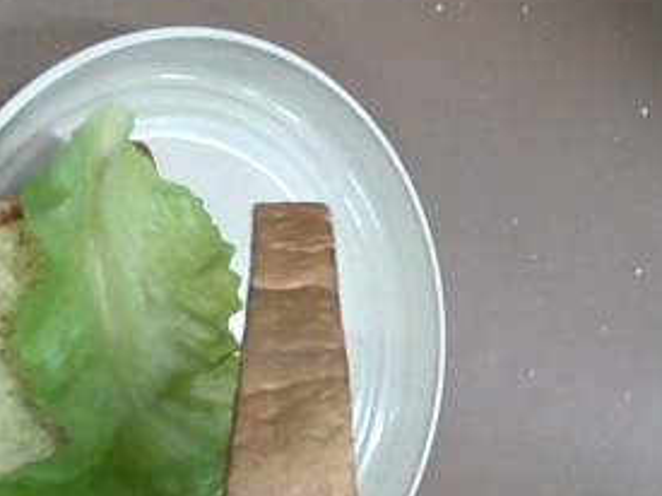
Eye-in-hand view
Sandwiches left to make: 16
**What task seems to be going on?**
Someone or something seems to be making a sandwich.

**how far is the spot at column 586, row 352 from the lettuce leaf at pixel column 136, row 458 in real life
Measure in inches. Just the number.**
12.4

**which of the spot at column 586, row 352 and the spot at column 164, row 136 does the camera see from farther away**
spot at column 586, row 352

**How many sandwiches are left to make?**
There are 16 sandwiches left to make.

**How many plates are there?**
One plate.

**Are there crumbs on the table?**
Yes, a few.

